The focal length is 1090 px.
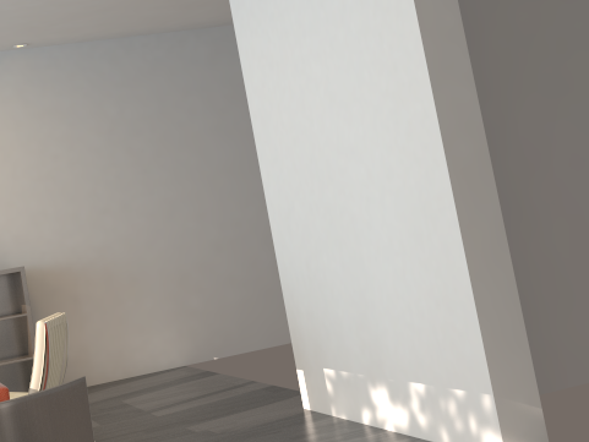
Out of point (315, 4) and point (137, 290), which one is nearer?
point (315, 4)

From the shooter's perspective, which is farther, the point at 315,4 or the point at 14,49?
the point at 14,49

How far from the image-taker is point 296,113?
20.4ft

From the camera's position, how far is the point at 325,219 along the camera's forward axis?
6103 mm

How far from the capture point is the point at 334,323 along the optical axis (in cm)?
622

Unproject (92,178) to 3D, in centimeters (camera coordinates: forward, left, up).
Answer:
(999, 188, 39)

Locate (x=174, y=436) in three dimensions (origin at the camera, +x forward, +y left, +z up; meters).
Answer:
(6.65, 0.73, -1.29)

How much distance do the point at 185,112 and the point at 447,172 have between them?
587 cm

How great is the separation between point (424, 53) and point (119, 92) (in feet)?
19.0

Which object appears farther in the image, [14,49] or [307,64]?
[14,49]

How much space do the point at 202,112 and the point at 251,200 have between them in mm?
978

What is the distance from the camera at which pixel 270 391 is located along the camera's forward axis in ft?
25.6

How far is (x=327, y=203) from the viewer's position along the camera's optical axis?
19.8 ft

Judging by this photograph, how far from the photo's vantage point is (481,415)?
4.93m

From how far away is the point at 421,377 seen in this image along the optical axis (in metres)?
5.38

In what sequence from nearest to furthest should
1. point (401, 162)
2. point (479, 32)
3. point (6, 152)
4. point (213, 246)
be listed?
point (401, 162) < point (479, 32) < point (6, 152) < point (213, 246)

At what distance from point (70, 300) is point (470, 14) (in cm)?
515

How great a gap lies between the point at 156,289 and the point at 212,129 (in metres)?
1.63

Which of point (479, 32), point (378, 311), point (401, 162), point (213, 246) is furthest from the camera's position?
point (213, 246)

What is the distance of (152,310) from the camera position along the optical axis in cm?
1013

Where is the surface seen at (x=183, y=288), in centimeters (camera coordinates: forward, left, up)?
(1026, 105, -63)

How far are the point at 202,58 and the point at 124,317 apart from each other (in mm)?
2604

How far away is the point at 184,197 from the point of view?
10312 mm
